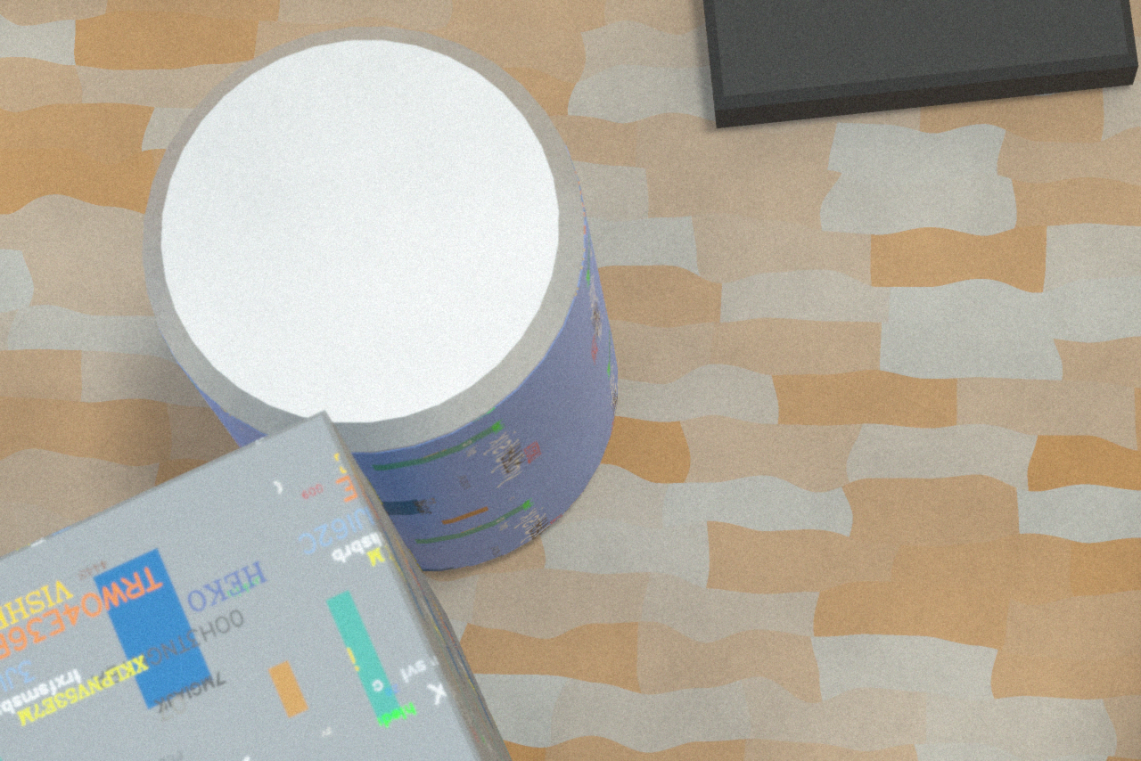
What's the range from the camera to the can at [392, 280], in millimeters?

Roughly 523 mm from the viewpoint.

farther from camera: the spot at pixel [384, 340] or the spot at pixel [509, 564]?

The spot at pixel [509, 564] is farther.

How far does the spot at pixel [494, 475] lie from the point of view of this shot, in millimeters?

Close to 559 mm.

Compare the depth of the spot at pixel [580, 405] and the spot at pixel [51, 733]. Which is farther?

The spot at pixel [580, 405] is the more distant one.

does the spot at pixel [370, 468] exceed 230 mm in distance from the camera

yes

